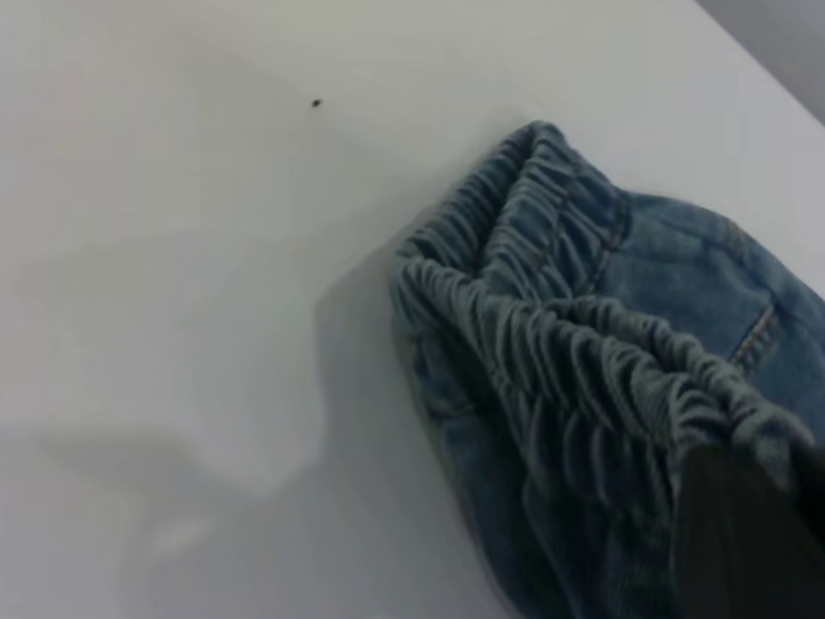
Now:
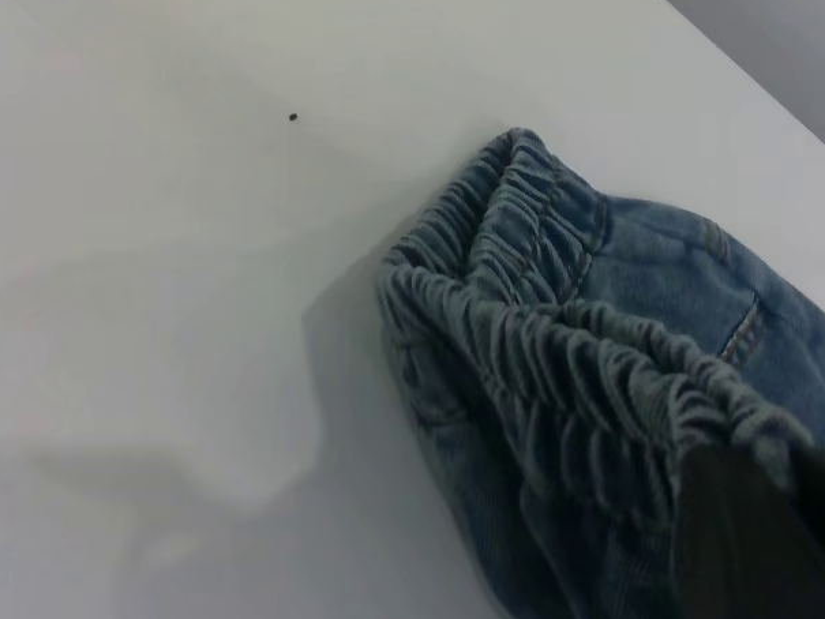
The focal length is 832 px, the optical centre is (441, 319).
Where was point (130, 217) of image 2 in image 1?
[145, 201]
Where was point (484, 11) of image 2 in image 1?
[508, 6]
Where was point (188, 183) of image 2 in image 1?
[205, 169]
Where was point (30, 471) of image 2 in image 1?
[37, 452]
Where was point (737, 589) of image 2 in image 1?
on the gripper
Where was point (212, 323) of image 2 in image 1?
[223, 311]
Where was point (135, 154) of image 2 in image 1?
[153, 138]
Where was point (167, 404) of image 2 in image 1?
[175, 390]
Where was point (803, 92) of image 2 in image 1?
out of view
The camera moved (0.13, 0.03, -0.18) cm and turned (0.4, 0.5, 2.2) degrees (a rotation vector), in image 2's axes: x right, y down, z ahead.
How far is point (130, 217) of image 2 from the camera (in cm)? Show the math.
Same point in image 1: (145, 201)
Lens distortion: small
Without the rotation = (145, 201) rotated by (-0.4, -0.5, -2.2) degrees = (133, 218)
Shift in x = 133 - 130 = 3 px, too small to triangulate
Estimated depth ≈ 20.5 cm
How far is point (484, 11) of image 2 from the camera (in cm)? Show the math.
Same point in image 1: (508, 6)
Lens distortion: small
Without the rotation = (508, 6) rotated by (-0.4, -0.5, -2.2) degrees = (489, 11)
Shift in x = 489 - 484 = 5 px, too small to triangulate
Estimated depth ≈ 32.0 cm
